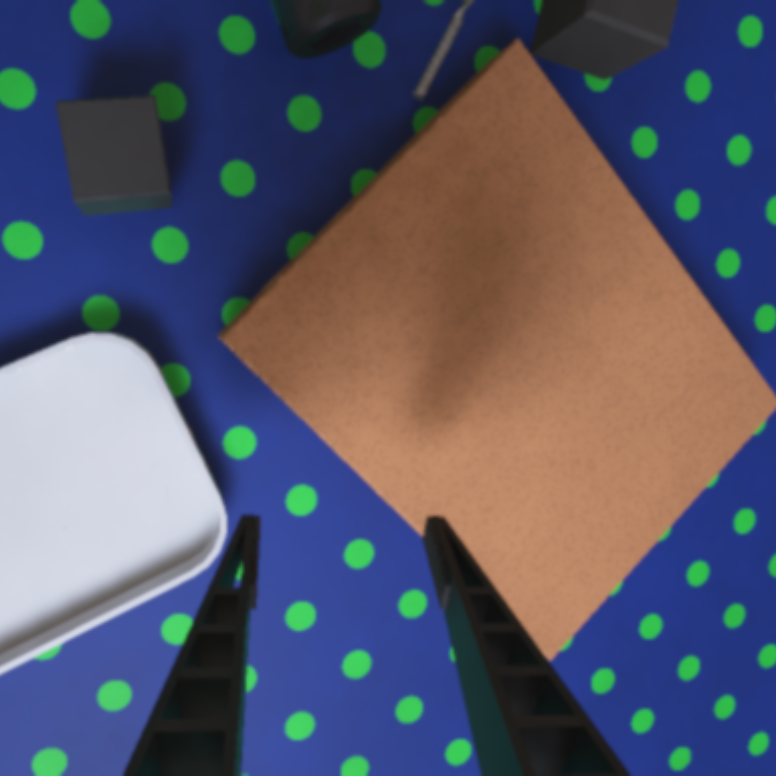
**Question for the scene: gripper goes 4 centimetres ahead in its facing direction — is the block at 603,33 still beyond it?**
Yes

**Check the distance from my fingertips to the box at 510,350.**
8.6 centimetres

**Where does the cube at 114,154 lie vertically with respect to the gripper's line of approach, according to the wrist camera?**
Up by 9.3 centimetres

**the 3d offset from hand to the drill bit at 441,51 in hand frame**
Right by 3.9 centimetres, up by 11.6 centimetres, forward by 10.6 centimetres

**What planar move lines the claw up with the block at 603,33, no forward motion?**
Right by 8.8 centimetres, up by 12.1 centimetres

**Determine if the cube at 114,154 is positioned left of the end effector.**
Yes

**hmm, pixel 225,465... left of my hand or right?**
Left

